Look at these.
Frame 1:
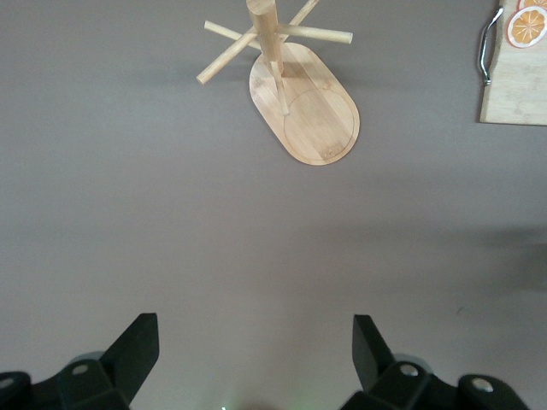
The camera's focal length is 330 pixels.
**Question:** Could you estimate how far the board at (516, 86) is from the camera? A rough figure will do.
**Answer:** 54 centimetres.

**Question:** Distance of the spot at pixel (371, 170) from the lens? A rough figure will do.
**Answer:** 59 centimetres.

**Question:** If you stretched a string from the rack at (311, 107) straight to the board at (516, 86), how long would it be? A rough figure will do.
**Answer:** 34 centimetres.

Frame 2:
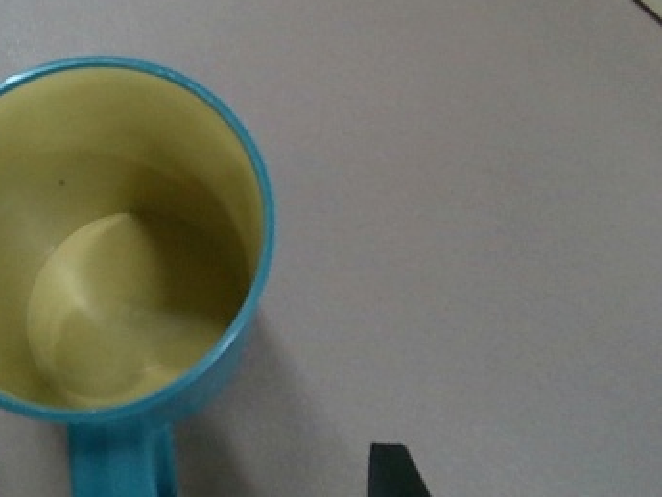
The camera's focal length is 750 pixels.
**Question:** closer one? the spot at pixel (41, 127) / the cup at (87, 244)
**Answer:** The spot at pixel (41, 127).

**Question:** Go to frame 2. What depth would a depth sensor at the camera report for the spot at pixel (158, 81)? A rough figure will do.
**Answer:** 17 centimetres.

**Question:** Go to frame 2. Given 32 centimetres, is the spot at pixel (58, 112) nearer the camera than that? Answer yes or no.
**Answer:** Yes.

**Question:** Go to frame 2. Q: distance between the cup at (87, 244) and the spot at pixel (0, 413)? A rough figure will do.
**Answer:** 6 centimetres.

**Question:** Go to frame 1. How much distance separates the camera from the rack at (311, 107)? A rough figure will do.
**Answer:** 56 centimetres.

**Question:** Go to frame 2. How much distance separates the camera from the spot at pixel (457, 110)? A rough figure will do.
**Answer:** 28 centimetres.

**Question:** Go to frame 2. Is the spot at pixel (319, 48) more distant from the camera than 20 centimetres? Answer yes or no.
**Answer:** Yes.

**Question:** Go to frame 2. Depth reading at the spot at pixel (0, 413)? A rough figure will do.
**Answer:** 23 centimetres.

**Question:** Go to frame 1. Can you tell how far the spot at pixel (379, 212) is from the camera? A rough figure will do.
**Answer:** 60 centimetres.

